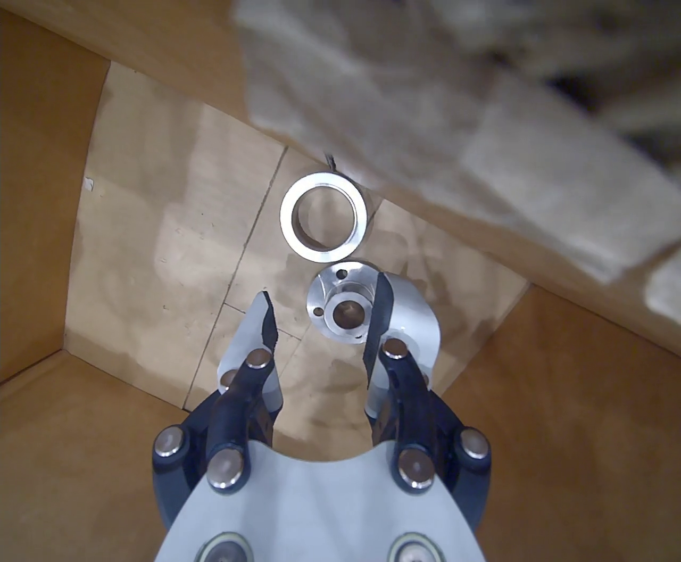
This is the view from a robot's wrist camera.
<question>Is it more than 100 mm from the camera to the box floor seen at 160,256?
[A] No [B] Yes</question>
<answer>[B] Yes</answer>
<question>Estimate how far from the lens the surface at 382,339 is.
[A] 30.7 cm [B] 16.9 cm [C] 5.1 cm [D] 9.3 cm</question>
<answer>[D] 9.3 cm</answer>
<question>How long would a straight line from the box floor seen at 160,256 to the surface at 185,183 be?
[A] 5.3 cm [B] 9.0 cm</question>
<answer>[A] 5.3 cm</answer>
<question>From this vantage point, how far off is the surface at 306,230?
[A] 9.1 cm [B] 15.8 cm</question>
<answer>[B] 15.8 cm</answer>
